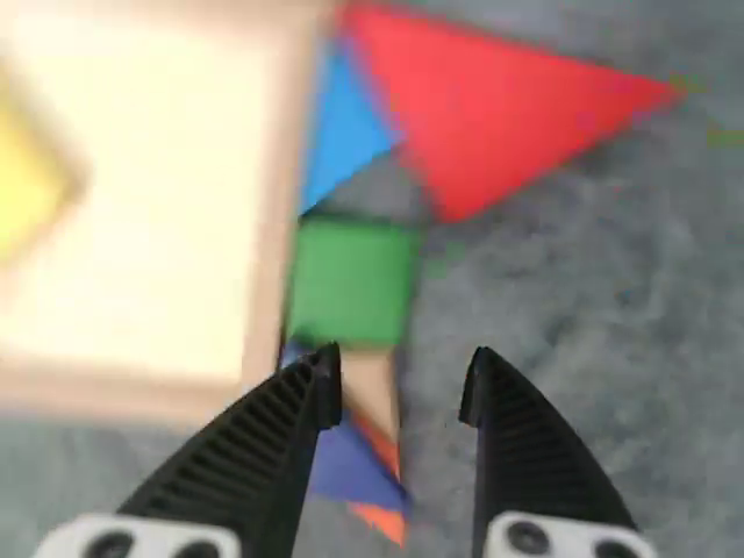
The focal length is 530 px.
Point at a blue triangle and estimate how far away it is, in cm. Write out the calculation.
Pixel: (352, 133)
Opposite edges: (316, 125), (398, 138)
Span in the image = √((398 − 316)² + (138 − 125)²) = 83 px
True span ≈ 2.4 cm
Depth = focal length × true span / span in the image = 530 × 2.4 / 83 = 15.3 cm
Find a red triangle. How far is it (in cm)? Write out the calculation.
Pixel: (492, 111)
Opposite edges: (464, 218), (513, 43)
Span in the image = √((513 − 464)² + (218 − 43)²) = 182 px
True span ≈ 5.0 cm
Depth = focal length × true span / span in the image = 530 × 5.0 / 182 = 14.6 cm
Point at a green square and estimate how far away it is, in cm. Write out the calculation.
Pixel: (355, 267)
Opposite edges: (291, 276), (411, 288)
Span in the image = √((411 − 291)² + (288 − 276)²) = 121 px
True span ≈ 3.7 cm
Depth = focal length × true span / span in the image = 530 × 3.7 / 121 = 16.2 cm
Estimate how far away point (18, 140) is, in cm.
15.2
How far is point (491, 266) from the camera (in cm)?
16.5
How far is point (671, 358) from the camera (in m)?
0.172
